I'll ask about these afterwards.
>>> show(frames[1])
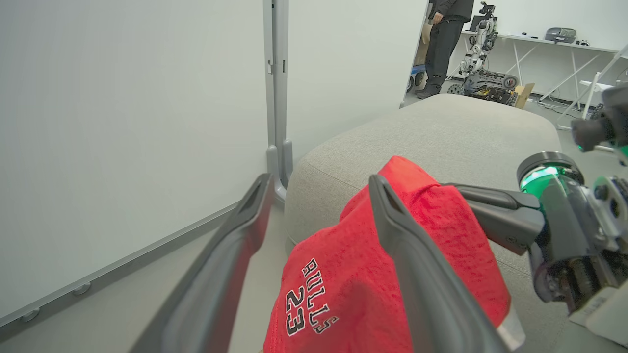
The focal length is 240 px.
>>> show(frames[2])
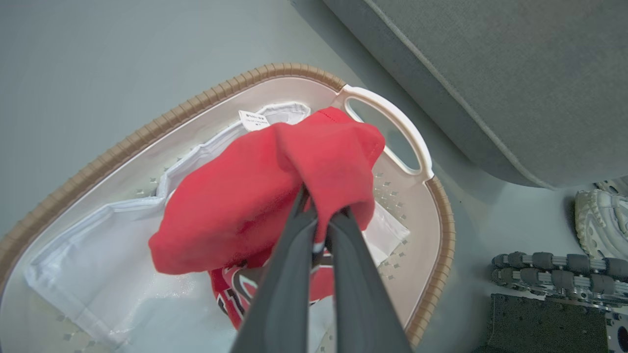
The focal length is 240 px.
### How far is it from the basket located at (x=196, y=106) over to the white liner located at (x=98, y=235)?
That's roughly 11.1 cm.

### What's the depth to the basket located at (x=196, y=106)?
Estimated at 17.0 cm.

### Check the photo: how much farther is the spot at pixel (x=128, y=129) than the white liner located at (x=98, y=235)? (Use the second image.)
12.9 cm.

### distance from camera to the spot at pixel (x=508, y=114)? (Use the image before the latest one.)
About 90.0 cm from the camera.

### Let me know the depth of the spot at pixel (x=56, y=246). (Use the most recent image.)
Close to 13.3 cm.

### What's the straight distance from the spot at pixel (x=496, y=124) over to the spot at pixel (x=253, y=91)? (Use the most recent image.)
Around 30.4 cm.

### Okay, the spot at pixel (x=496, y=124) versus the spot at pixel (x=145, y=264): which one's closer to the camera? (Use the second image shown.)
That would be the spot at pixel (x=145, y=264).

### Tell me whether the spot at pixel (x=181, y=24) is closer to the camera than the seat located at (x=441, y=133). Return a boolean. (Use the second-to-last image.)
true

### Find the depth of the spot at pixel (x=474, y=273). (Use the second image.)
Its depth is about 38.9 cm.

